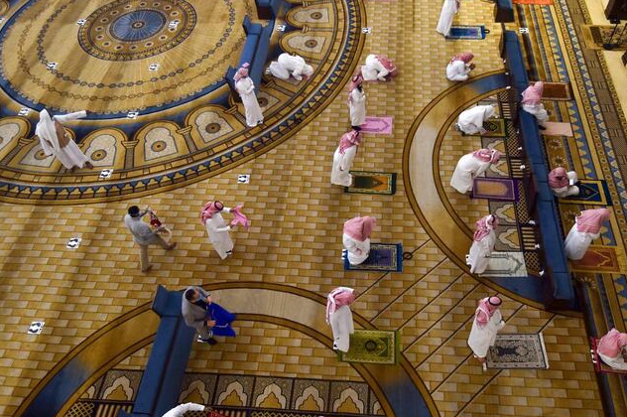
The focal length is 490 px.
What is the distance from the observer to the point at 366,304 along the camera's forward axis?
6.51 meters

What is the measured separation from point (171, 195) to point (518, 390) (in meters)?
5.74

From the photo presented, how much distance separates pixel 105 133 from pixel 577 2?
33.6 ft

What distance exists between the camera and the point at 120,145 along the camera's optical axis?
8643 millimetres

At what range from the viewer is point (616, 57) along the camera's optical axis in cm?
963

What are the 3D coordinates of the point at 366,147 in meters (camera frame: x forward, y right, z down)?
(8.19, 0.89, -1.02)

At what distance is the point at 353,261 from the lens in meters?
6.82

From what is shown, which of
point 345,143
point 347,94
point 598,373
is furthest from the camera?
point 347,94

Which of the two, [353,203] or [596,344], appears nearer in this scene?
[596,344]

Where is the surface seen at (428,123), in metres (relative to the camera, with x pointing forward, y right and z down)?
(8.44, 1.99, -1.46)

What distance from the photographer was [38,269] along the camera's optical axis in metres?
7.22

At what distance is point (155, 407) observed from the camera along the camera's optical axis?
5.38 m

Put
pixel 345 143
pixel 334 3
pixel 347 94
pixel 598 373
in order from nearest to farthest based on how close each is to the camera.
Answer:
pixel 598 373 < pixel 345 143 < pixel 347 94 < pixel 334 3

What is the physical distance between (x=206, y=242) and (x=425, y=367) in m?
3.59

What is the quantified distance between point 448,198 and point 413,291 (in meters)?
1.72

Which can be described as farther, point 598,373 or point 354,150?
point 354,150

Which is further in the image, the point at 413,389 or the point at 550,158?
the point at 550,158

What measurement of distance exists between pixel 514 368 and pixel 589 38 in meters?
7.58

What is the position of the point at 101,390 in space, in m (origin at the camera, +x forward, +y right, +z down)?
(6.10, -2.63, 2.27)

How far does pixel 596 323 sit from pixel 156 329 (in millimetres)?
5802

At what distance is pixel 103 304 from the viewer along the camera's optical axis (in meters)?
6.79

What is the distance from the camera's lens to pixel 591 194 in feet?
24.8

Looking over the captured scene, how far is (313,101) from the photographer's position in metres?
9.02
